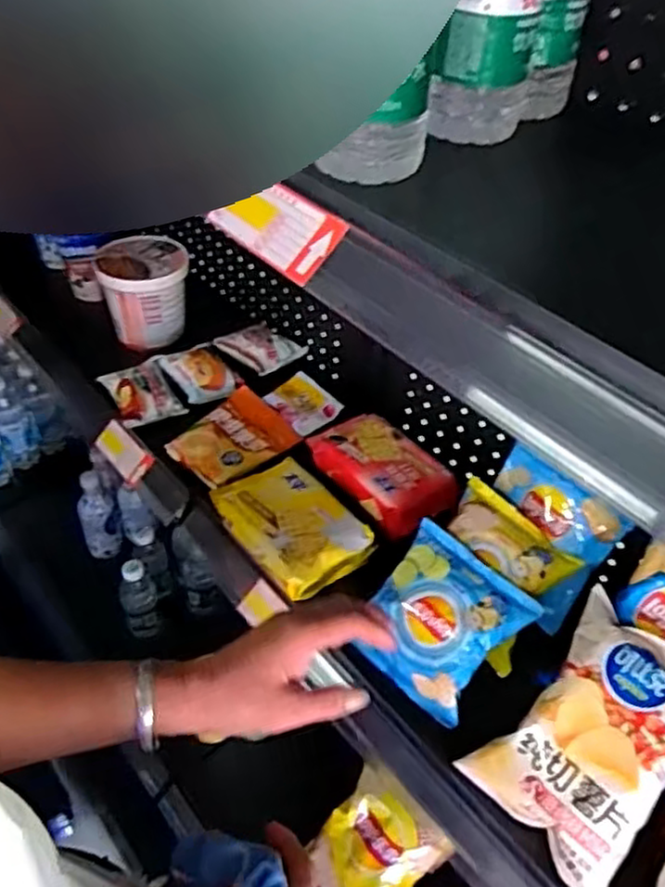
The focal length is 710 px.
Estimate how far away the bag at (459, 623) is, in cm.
61.1
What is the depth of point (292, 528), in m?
0.670
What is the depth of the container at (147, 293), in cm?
92.5
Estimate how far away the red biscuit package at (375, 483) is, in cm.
73.9
